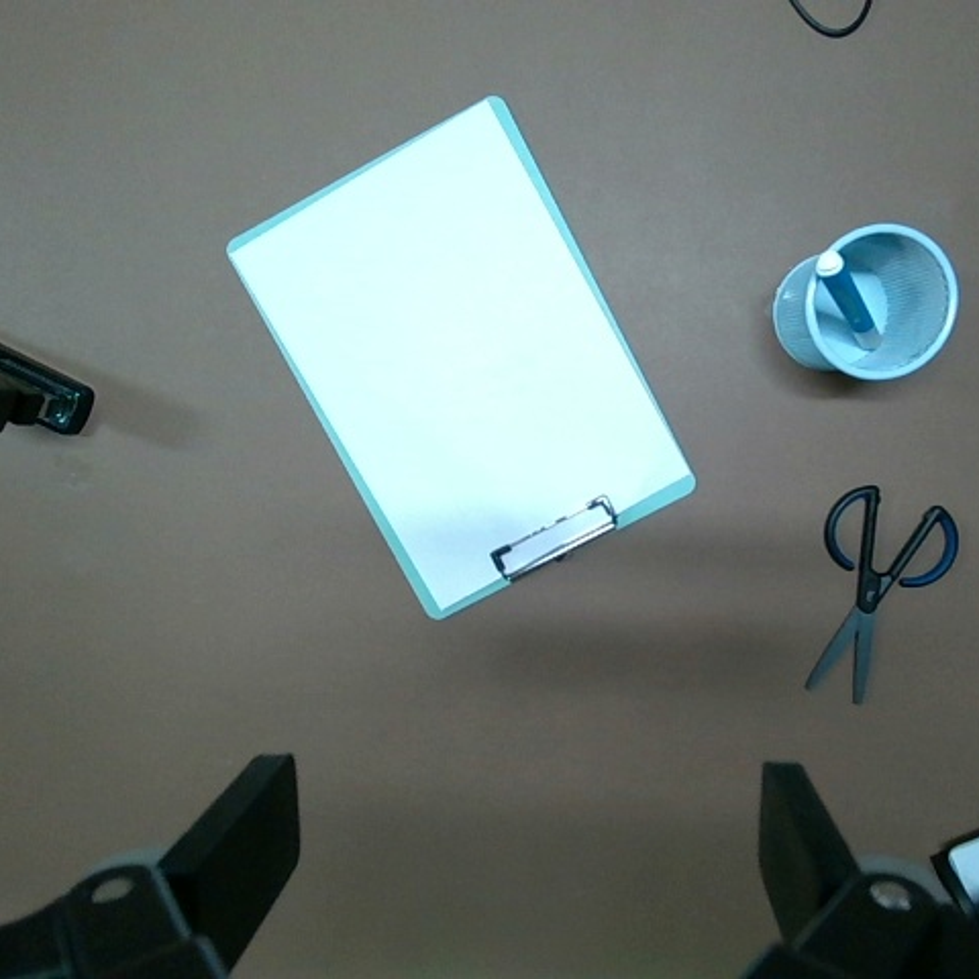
1. distance left right from fingers to the blue marker located at (831, 266)? Use meters. Count right as positive.
0.15
2. Along the gripper's pointing direction, would the blue marker located at (831, 266) lie beyond a 0.5 m advance? Answer yes or no.
No
3. In this camera frame, is the blue marker located at (831, 266) above or below where the gripper is pointing, i.e. should it move up or down?
up
